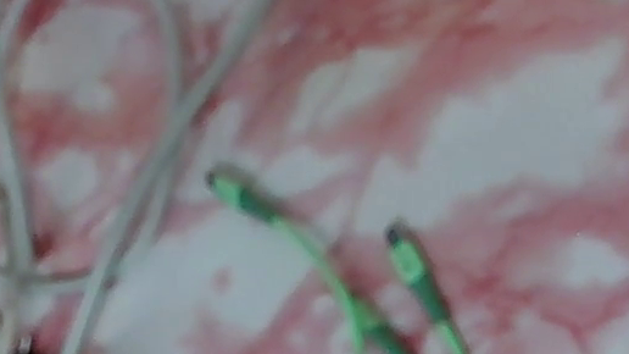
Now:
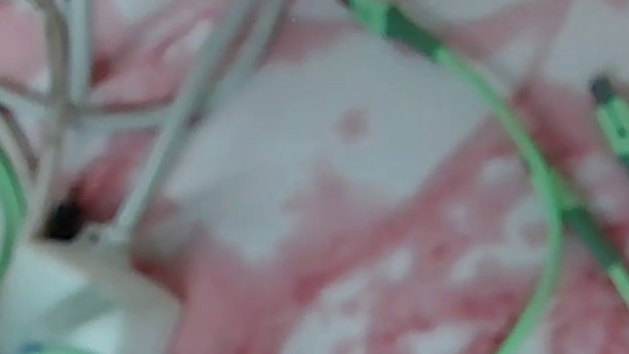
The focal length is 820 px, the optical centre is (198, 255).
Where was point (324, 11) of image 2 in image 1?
[199, 193]
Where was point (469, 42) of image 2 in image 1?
[299, 210]
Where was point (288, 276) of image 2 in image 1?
out of view
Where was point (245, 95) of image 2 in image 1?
[147, 262]
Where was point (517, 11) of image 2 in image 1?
[334, 182]
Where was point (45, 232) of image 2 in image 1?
out of view
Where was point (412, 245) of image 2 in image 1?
out of view
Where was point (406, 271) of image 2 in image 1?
out of view
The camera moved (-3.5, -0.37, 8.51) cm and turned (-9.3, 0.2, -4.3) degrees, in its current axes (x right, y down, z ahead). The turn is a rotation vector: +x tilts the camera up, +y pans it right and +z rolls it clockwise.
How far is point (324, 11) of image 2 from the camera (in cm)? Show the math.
Same point in image 1: (199, 193)
Lens distortion: too large to triangulate
Depth ≈ 23.7 cm
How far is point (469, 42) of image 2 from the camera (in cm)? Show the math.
Same point in image 1: (299, 210)
Lens distortion: too large to triangulate
Depth ≈ 21.1 cm
